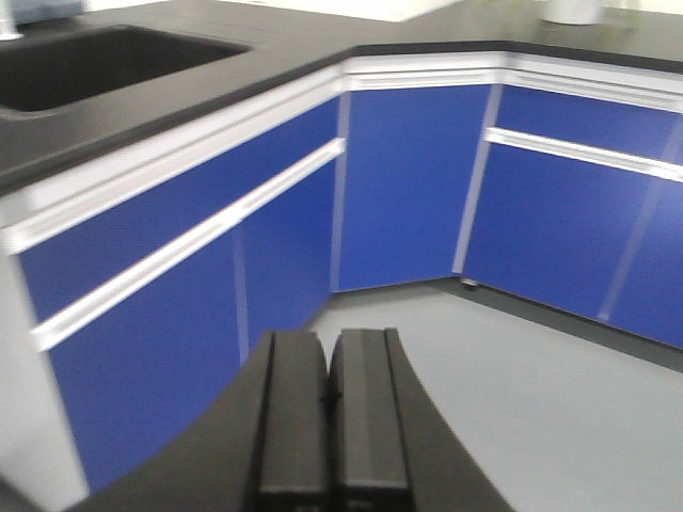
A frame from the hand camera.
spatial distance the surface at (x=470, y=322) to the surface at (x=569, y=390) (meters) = 0.31
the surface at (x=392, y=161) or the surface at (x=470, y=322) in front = surface at (x=392, y=161)
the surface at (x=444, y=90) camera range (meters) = 1.24
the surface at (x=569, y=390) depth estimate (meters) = 1.32
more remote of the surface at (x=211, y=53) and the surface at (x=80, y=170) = surface at (x=211, y=53)
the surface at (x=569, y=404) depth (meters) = 1.28
